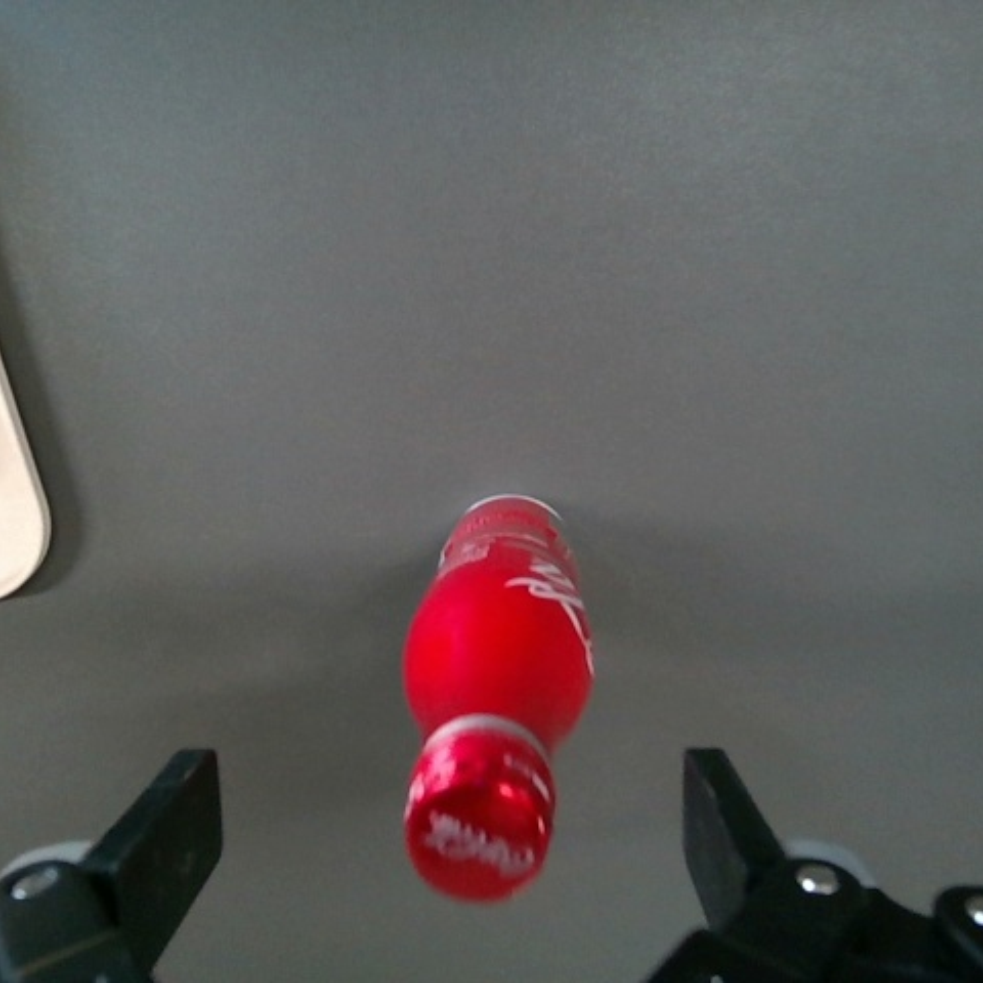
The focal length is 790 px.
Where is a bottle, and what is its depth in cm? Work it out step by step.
Location: (498, 644)
Edges: (408, 698), (586, 698)
Apparent span = 586 - 408 = 178 px
Real span ≈ 3.8 cm
Distance from the camera = focal length × real span / apparent span = 790 × 3.8 / 178 = 16.9 cm
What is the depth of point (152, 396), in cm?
30.1
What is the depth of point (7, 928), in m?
0.087
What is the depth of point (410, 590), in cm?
31.2
